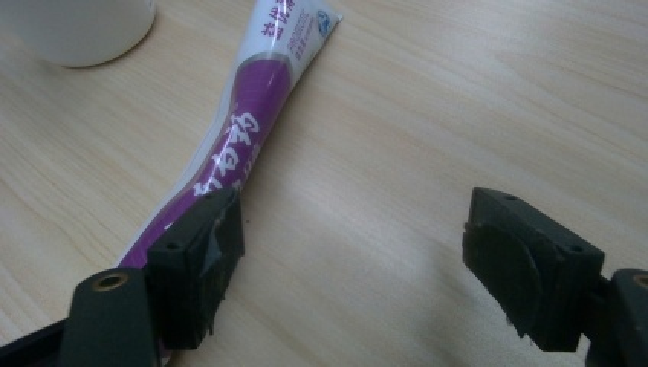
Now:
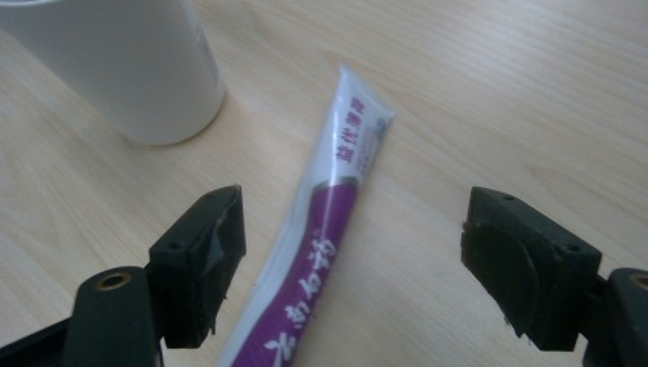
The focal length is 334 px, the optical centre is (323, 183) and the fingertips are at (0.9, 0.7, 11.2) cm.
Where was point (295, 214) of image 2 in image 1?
[221, 106]
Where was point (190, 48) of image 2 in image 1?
out of view
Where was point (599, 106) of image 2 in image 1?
out of view
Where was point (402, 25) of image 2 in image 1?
out of view
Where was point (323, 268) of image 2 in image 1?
[242, 143]
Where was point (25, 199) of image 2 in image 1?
out of view
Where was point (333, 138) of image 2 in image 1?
[260, 16]
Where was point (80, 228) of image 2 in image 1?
out of view
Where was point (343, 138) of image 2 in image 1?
[271, 16]
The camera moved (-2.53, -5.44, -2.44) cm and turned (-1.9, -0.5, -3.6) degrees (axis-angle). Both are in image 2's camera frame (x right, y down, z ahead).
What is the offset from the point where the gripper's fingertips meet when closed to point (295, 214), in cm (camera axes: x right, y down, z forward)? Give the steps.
Same point in image 1: (221, 106)
Lens distortion: small
With the camera's turn undone = (221, 106) rotated by (1.9, 0.5, 3.6) degrees = (229, 88)
Parallax in y = 88 - 214 = -126 px
Pixels from centre = 88 - 183 = -95 px
Depth = (focal length × move down - pixels from centre × move ahead) / parallax = (334 × (-5.44) - (-95) × (-2.44)) / (-126) = (-1816.96 - 231.8) / (-126) = -2048.76 / (-126) = 16.3 cm
Right of the camera = (x - centre x) × depth / focal length = (295 - 323) × 16.3 / 334 = -1.4 cm
Down from the camera = (y - centre y) × depth / focal length = (214 - 183) × 16.3 / 334 = 1.5 cm
Offset = (right, down, depth) - fingertips = (-1.4, 1.5, 16.3) - (0.9, 0.7, 11.2) = (-2.3, 0.8, 5.1) cm
Would closing now pinch that exact spot? no
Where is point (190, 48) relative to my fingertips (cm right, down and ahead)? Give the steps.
Same point in image 1: out of view, so can't triangulate
Depth ≈ 16.9 cm
Right of the camera = (x - centre x) × depth / focal length = (190 - 323) × 16.9 / 334 = -6.7 cm
Down from the camera = (y - centre y) × depth / focal length = (48 - 183) × 16.9 / 334 = -6.8 cm
Offset = (right, down, depth) - fingertips = (-6.7, -6.8, 16.9) - (0.9, 0.7, 11.2) = (-7.6, -7.5, 5.7) cm
Would closing now pinch that exact spot? no
